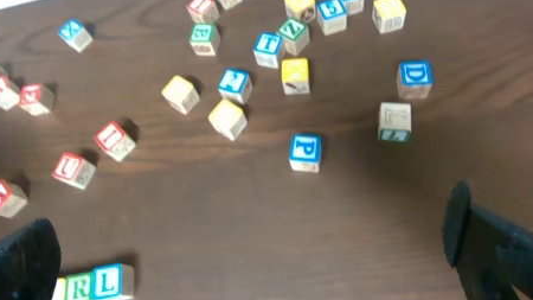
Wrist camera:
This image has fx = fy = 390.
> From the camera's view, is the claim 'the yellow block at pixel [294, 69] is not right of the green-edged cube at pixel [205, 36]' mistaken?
Yes
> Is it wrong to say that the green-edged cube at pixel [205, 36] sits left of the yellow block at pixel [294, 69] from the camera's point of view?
No
